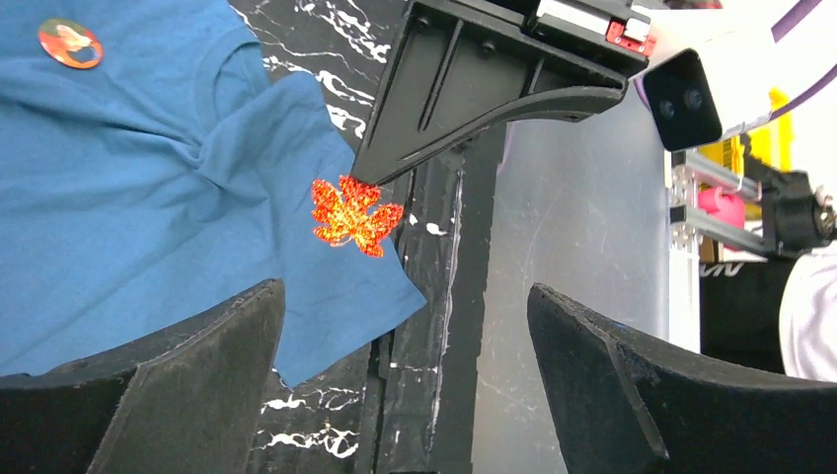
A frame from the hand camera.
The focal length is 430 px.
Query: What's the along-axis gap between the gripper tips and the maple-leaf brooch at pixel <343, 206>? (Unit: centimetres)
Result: 6.1 cm
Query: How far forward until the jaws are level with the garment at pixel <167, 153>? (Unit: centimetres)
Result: 21.4 cm
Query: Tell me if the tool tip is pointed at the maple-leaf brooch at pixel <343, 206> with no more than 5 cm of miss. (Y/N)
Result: Y
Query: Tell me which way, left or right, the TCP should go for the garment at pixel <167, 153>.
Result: left
